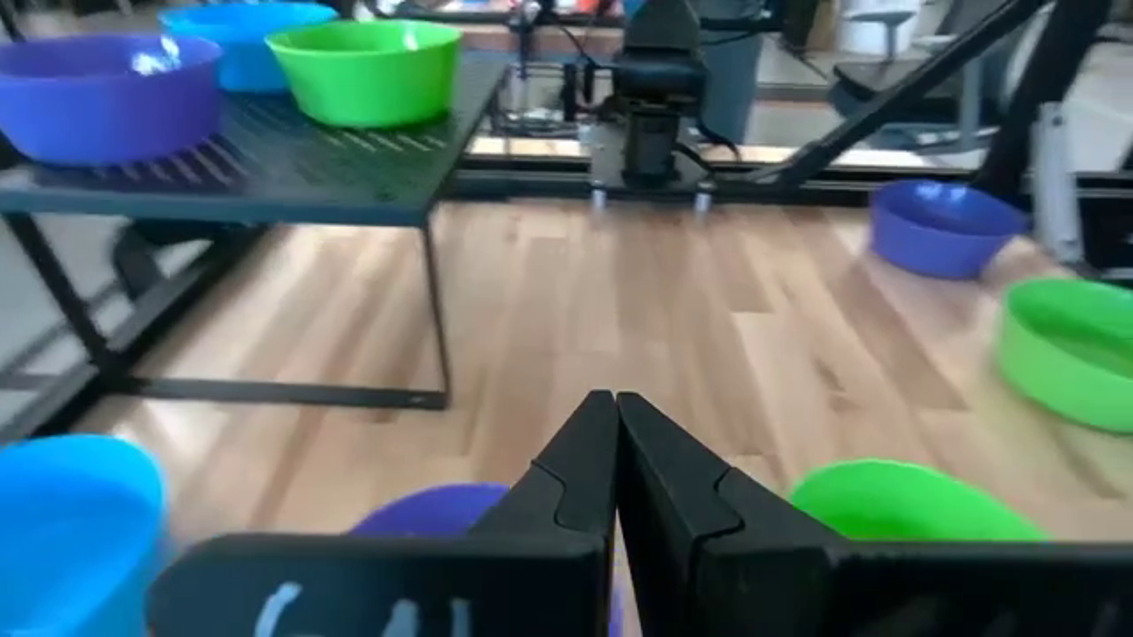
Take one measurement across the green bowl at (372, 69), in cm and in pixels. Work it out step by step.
Actual size ≈ 9.5 cm
Edges: (285, 73), (454, 73)
Size in pixels = 454 - 285 = 169 px
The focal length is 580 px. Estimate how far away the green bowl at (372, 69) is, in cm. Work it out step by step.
Depth = focal length · actual size / size in pixels = 580 · 9.5 / 169 = 32.6 cm
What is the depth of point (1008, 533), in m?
0.231
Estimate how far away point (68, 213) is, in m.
0.271
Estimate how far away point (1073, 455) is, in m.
0.319
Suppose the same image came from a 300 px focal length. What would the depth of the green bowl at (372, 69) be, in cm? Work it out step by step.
Depth = focal length · actual size / size in pixels = 300 · 9.5 / 169 = 16.9 cm
